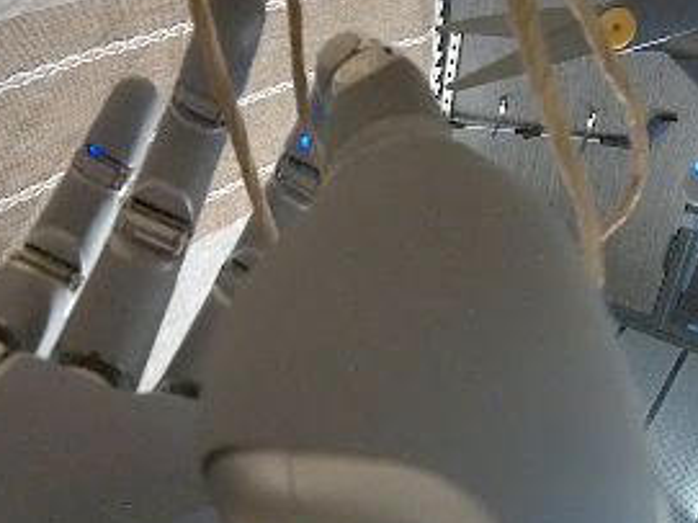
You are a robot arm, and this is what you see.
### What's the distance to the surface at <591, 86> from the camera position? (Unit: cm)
197.4 cm

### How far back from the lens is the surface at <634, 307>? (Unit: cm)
217.3 cm

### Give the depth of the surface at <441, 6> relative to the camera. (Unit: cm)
109.3 cm

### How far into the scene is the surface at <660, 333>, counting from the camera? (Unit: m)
2.146 m

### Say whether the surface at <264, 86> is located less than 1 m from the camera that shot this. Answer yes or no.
yes

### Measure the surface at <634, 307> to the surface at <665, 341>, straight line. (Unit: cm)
13.4 cm

